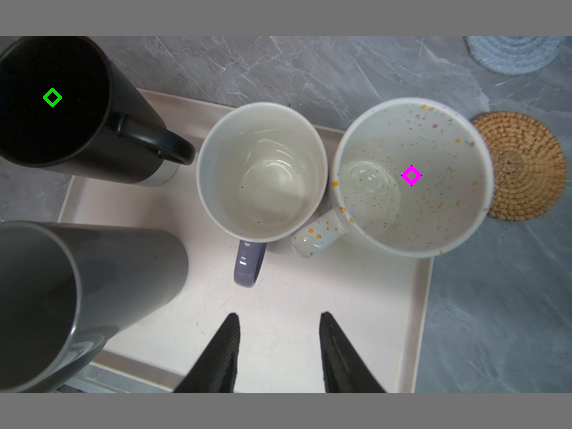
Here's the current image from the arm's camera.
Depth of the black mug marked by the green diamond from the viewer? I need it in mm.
159
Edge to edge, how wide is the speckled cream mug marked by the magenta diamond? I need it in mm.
91
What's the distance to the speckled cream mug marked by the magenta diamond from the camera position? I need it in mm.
179
